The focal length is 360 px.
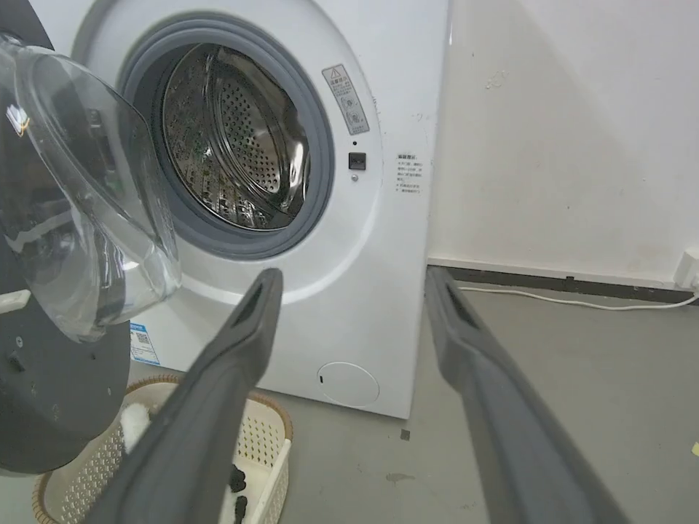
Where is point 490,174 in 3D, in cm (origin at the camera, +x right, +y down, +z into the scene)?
(35.7, -22.3, 90.8)

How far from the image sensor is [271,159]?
0.873m

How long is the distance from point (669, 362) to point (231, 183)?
1098 millimetres

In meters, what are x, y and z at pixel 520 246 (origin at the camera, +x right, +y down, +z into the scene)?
(0.468, -0.044, 0.980)

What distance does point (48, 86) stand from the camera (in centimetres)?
26.2

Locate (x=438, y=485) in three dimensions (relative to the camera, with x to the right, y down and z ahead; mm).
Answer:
(141, 354, 566)

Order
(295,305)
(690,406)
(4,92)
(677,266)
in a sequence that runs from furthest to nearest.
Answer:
(677,266) → (690,406) → (295,305) → (4,92)

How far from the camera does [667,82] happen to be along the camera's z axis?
0.725m

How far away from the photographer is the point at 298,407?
2.291 feet

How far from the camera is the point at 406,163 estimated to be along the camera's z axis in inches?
16.44

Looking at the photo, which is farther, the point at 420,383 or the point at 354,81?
the point at 420,383

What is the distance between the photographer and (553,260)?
97.8cm

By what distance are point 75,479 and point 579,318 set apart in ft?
3.515

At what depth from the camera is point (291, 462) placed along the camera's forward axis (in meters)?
0.604

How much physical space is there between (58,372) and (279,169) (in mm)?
712

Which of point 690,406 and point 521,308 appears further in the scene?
point 521,308

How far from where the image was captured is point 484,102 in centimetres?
83.1

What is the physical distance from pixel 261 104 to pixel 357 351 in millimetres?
598

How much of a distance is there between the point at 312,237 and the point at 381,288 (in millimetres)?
124

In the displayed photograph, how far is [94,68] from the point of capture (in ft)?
1.583

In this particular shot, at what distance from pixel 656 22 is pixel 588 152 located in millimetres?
270

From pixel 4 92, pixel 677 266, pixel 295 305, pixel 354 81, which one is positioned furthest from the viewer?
pixel 677 266

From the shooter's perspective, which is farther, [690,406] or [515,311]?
[515,311]
